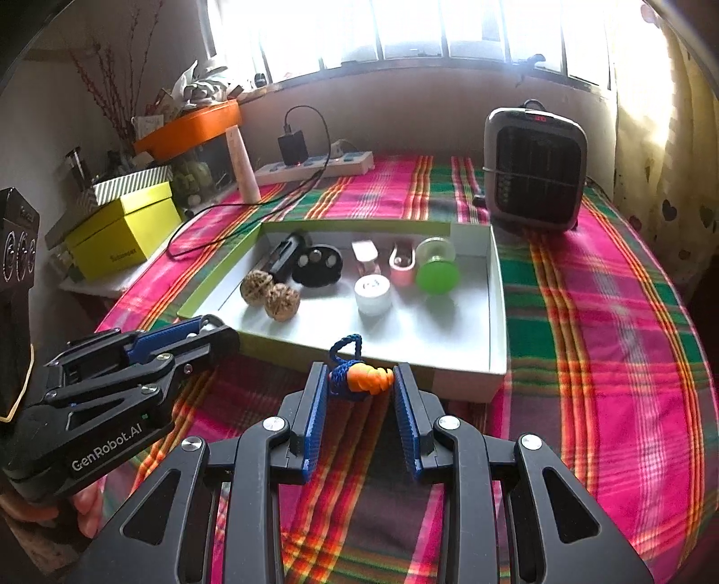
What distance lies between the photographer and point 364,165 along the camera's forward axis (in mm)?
448

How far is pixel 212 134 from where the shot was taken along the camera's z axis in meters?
0.458

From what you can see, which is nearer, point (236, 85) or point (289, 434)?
point (289, 434)

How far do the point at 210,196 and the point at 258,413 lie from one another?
56.8cm

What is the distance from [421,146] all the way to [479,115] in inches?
6.01

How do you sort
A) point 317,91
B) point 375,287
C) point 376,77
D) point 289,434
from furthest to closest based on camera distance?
point 317,91 → point 376,77 → point 375,287 → point 289,434

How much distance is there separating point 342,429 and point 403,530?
70 millimetres

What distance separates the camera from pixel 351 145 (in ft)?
1.677

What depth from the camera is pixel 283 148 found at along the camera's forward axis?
472mm

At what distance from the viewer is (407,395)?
3.70 inches

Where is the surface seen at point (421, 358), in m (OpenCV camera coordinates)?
(0.042, 0.038, 0.175)

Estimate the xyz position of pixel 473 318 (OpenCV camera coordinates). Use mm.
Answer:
(85, 13, 190)

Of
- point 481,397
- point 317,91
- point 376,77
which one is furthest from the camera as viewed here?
point 317,91

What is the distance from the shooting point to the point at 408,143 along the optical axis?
1.738 ft

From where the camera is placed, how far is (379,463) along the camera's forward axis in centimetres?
13.2

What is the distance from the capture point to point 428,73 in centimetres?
41.1

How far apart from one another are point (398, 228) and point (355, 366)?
0.166 m

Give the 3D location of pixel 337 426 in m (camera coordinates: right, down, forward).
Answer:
(-0.011, 0.075, 0.152)

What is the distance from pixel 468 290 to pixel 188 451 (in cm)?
21.1

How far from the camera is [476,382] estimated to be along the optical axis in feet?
0.423

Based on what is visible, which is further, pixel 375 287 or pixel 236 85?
pixel 236 85

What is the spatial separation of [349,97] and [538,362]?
0.609 metres

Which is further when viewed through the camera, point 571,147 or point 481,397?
point 571,147
